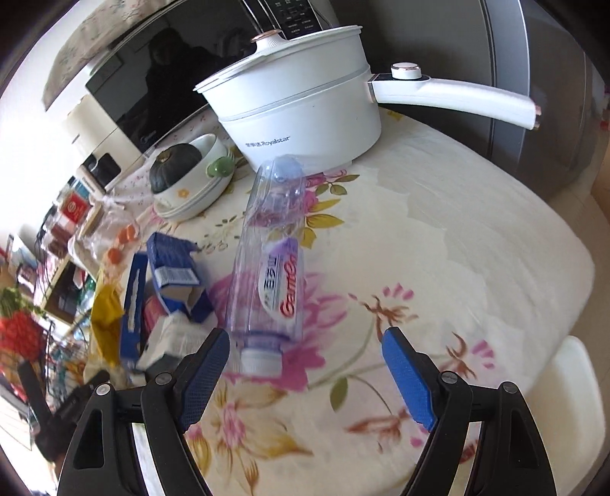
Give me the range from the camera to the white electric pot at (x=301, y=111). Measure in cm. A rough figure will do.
Roughly 21 centimeters

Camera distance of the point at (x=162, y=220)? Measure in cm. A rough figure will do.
Roughly 42 centimeters

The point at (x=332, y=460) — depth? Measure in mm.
Roughly 131 millimeters

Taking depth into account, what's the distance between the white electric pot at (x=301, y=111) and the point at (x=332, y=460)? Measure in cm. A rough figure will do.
Roughly 32 centimeters

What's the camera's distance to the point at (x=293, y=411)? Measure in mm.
Roughly 163 millimeters

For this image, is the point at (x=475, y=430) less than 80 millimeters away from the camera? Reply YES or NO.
NO

